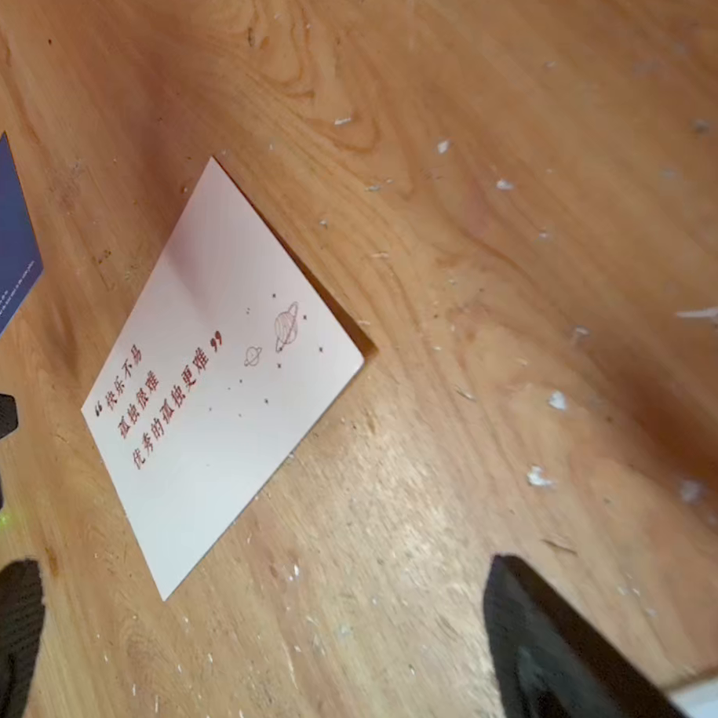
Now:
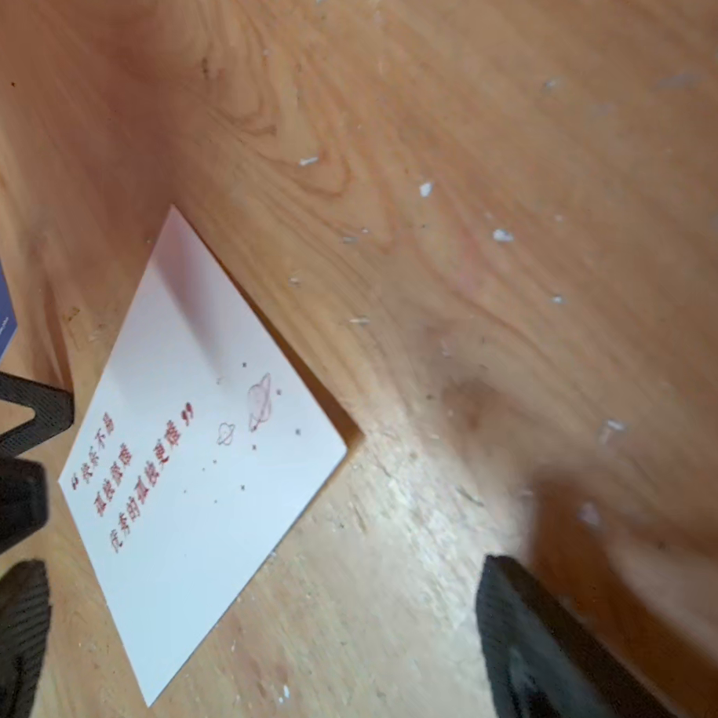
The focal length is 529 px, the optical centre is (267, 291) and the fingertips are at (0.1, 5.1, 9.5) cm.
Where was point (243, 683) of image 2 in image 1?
[256, 569]
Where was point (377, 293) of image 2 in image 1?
[396, 232]
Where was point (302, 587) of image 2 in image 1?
[315, 481]
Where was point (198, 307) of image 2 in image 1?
[230, 248]
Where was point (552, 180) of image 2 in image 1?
[545, 141]
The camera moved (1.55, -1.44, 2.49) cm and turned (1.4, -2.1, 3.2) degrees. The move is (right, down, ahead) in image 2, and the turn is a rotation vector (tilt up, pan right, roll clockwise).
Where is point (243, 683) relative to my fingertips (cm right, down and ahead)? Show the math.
Match in image 1: (256, 569)
Lens distortion: small
Without the rotation = (256, 569) rotated by (-1.4, 2.1, -3.2) degrees = (291, 585)
Shift in y = 585 − 683 = -98 px
Pixels from centre = 585 − 291 = 294 px
Depth = (focal length × move down − pixels from centre × move ahead) ÷ shift = (529 × (-1.44) − 294 × 2.49) ÷ (-98) = (-761.76 − 732.06) ÷ (-98) = -1493.82 ÷ (-98) = 15.2 cm
Right of the camera ≈ -0.7 cm
Down from the camera ≈ 10.5 cm
Offset = (right, down, depth) − fingertips = (-0.7, 10.5, 15.2) − (0.1, 5.1, 9.5) = (-0.8, 5.4, 5.7) cm
Between the fingers? no
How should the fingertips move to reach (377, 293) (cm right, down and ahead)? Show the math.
Match in image 1: (396, 232)
Lens distortion: small, but non-square pixels can throw off triangulation
Depth ≈ 12.3 cm
Right of the camera = (x − centre x) × depth ÷ focal length = (377 − 267) × 12.3 ÷ 529 = 2.6 cm
Down from the camera = (y − centre y) × depth ÷ focal length = (293 − 291) × 12.3 ÷ 529 = 0.0 cm
Offset = (right, down, depth) − fingertips = (2.6, 0.0, 12.3) − (0.1, 5.1, 9.5) = (2.5, -5.1, 2.8) cm
Between the fingers? no
